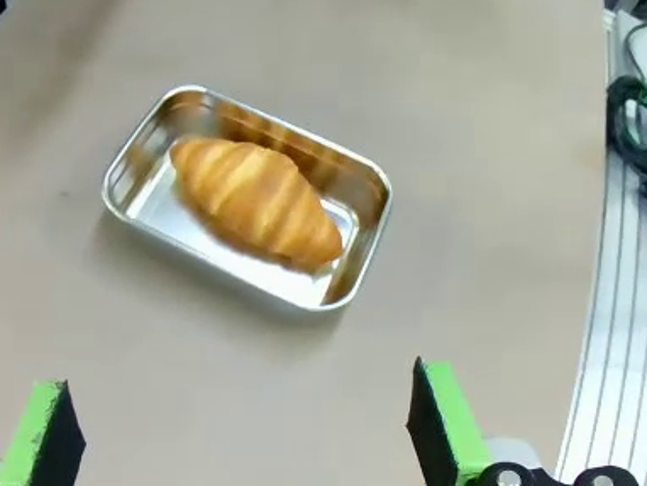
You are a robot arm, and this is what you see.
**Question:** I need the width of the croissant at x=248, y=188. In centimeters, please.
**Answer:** Approximately 7.6 cm

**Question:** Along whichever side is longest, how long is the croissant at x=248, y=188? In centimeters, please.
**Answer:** Approximately 13.1 cm

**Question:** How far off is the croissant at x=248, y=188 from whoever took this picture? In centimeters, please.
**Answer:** Approximately 43.7 cm

